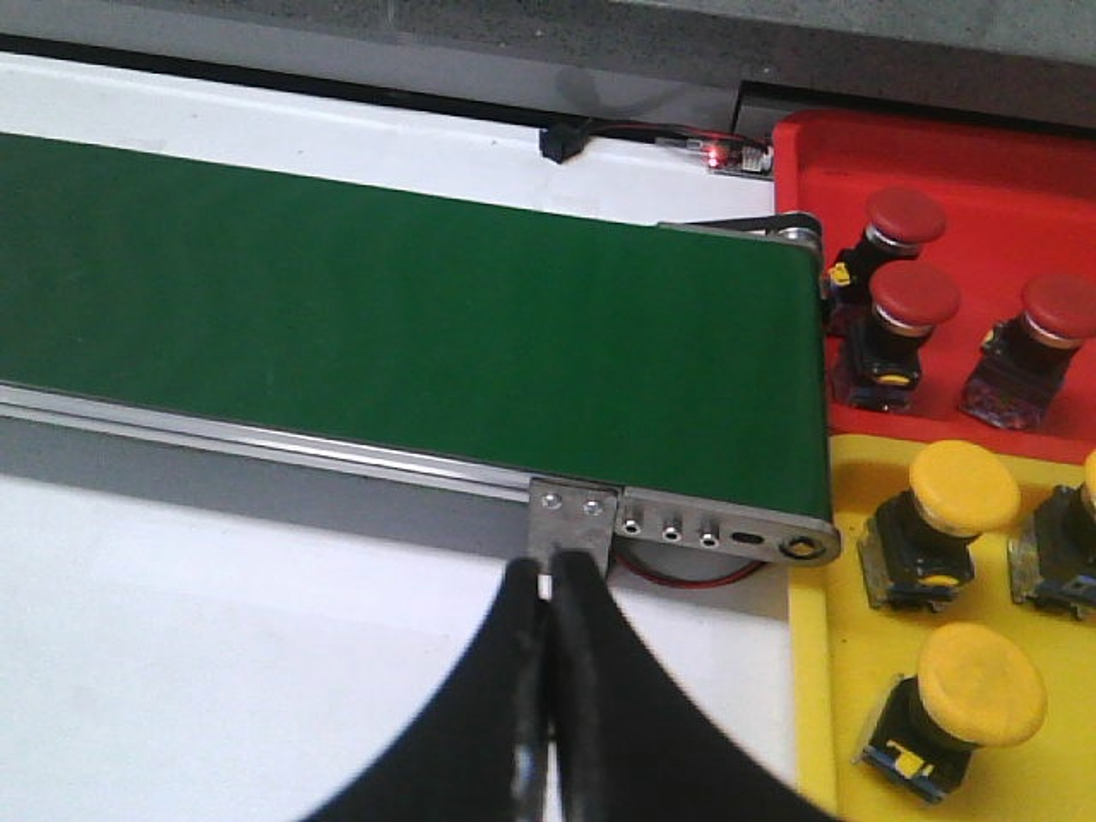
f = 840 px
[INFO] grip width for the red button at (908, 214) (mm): 35
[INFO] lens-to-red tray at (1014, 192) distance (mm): 531
